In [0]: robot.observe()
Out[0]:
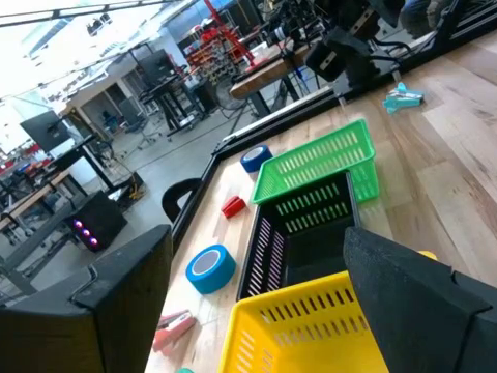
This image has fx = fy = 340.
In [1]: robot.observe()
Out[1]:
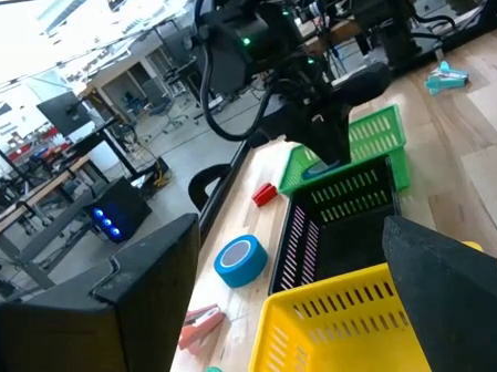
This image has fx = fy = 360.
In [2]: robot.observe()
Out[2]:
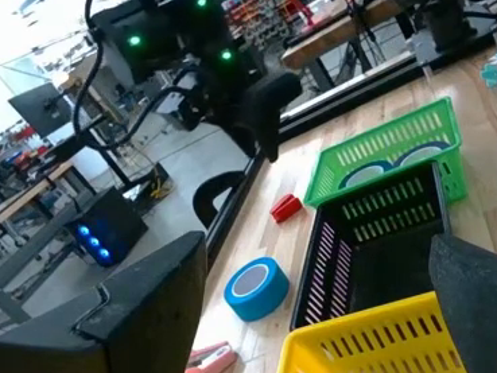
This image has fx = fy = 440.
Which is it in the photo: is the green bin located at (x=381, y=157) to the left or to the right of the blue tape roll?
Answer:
right
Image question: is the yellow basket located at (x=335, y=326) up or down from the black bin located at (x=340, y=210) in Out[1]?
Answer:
down
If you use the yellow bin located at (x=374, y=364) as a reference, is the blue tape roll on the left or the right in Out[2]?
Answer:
left
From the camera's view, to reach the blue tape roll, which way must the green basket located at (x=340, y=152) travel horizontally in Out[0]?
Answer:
left
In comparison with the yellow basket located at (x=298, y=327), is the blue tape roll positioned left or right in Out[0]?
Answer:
left
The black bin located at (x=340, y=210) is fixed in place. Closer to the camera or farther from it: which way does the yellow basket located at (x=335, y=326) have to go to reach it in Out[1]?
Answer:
farther
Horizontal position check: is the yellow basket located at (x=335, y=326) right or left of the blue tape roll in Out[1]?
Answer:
right
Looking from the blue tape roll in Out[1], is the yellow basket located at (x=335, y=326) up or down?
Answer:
down
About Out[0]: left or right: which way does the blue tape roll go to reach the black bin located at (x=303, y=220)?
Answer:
right
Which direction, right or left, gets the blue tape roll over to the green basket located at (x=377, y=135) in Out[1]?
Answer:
right
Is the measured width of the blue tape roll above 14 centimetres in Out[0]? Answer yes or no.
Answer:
No
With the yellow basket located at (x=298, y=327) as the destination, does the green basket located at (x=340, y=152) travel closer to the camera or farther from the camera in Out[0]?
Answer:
closer
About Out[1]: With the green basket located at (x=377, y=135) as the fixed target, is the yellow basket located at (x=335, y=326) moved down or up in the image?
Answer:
up
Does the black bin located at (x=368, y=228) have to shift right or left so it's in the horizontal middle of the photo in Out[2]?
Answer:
left
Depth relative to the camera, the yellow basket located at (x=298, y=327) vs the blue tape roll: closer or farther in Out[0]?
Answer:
closer
